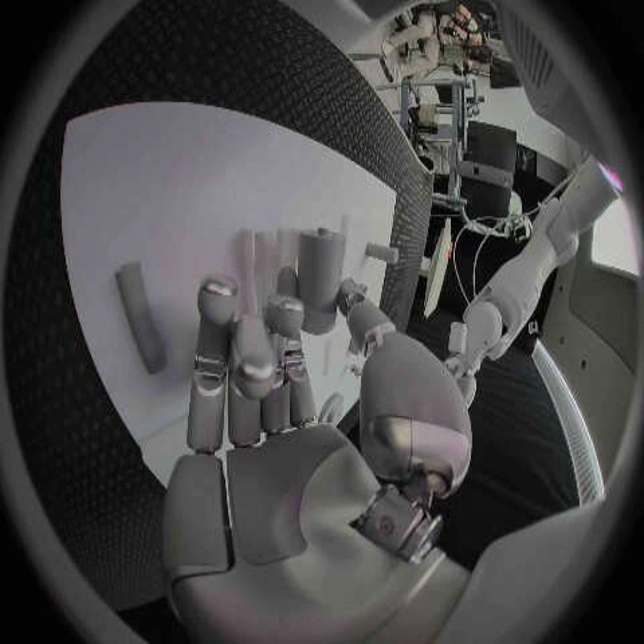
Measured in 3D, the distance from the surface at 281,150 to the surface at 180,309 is 11cm.
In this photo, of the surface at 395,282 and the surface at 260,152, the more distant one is the surface at 395,282.
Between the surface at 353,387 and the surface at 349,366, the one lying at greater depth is the surface at 353,387.
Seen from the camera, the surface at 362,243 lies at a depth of 22cm.
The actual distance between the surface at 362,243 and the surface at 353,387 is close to 25cm.
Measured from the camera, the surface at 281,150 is 11cm away.
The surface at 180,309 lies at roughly 9cm from the camera.
